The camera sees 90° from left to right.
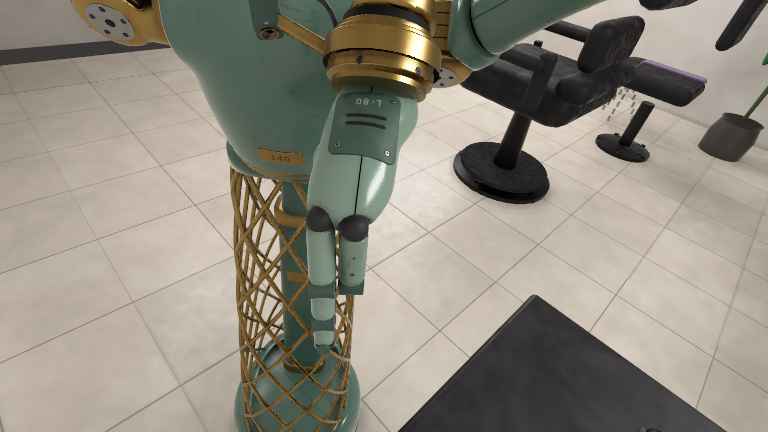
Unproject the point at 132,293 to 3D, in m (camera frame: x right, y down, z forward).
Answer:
(-1.043, 0.321, 1.593)

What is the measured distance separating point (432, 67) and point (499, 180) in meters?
2.40

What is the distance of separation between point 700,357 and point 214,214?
2.43m

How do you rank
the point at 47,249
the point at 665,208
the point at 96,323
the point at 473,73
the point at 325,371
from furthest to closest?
the point at 665,208 → the point at 473,73 → the point at 47,249 → the point at 96,323 → the point at 325,371

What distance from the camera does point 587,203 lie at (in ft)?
8.53

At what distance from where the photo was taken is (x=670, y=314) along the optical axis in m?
1.92

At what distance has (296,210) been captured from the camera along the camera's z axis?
80.5 centimetres

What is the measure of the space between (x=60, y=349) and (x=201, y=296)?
1.578 ft

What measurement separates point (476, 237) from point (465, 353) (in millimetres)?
753

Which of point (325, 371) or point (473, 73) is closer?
point (325, 371)

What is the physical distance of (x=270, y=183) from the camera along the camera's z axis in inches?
90.01

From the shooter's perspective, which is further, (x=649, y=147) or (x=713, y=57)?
(x=713, y=57)

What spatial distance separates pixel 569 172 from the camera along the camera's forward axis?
113.92 inches

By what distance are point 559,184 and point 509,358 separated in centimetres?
251.8

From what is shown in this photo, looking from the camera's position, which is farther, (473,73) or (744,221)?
(744,221)

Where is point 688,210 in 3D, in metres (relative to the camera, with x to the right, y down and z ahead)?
(2.149, -0.039, 2.711)

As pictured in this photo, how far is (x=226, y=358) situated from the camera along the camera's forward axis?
56.59 inches

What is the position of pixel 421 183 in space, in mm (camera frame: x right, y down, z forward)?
(245, -212, 2507)

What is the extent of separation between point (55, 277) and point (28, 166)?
932 mm

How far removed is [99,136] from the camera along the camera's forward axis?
2412 mm

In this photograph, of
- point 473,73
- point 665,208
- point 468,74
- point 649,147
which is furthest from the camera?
point 649,147

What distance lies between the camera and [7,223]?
5.849ft

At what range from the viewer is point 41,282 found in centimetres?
157.3
